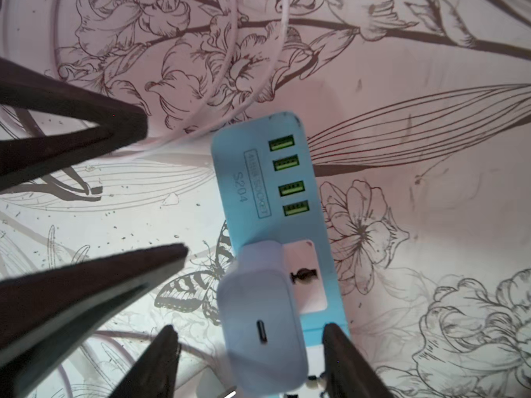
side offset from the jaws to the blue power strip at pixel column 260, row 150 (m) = right by 0.004
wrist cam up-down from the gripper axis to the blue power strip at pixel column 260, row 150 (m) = up by 0.046
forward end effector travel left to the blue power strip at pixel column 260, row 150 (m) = 0.066
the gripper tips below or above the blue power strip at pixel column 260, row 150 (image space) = below
